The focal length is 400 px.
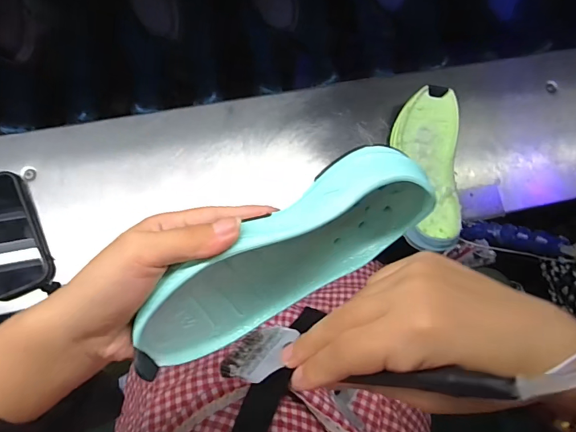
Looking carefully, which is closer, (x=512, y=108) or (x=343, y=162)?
(x=343, y=162)

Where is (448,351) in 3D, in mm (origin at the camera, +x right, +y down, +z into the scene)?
(65, 55, 161)

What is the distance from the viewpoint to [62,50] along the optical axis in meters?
0.598

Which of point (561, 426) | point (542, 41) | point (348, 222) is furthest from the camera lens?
point (542, 41)

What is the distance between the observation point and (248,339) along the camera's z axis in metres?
0.258

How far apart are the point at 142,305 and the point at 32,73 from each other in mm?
536

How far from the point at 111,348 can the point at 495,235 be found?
44.5cm

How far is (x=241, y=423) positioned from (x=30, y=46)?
1.917ft

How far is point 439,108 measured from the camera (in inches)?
22.03

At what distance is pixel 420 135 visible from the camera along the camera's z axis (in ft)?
1.836

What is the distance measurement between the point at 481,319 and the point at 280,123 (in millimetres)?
442

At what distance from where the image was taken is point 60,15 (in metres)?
0.596

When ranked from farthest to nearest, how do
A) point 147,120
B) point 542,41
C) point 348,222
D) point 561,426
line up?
point 542,41, point 147,120, point 348,222, point 561,426

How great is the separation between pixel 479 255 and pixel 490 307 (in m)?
0.467

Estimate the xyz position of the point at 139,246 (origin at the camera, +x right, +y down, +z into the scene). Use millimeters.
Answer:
(-75, 15, 199)

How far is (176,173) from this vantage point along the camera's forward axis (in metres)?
0.543

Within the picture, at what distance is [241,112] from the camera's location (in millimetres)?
561

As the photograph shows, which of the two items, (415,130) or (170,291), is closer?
(170,291)

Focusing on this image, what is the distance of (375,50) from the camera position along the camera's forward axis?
668mm

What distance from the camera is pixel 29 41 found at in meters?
0.566

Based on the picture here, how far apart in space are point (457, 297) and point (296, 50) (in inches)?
22.15

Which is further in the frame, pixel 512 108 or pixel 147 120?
pixel 512 108

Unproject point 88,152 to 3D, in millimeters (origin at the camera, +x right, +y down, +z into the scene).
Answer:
(-273, -88, 538)
